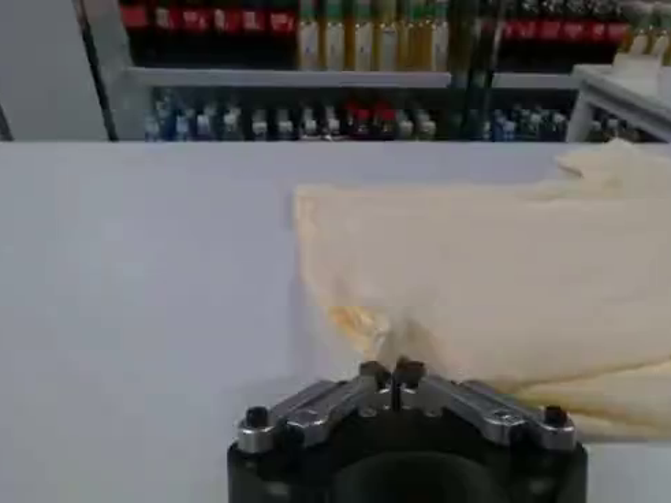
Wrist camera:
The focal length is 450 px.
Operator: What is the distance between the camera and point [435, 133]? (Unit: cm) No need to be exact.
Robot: It's roughly 141 cm from the lens.
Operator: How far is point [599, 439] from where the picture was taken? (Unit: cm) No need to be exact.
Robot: Roughly 23 cm.
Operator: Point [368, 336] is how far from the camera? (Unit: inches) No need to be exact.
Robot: That's 11 in.
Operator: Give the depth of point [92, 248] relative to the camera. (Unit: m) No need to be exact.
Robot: Approximately 0.37 m.
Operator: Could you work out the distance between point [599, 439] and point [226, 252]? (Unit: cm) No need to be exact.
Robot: I'd say 29 cm.
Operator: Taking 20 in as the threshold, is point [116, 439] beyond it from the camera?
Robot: nope
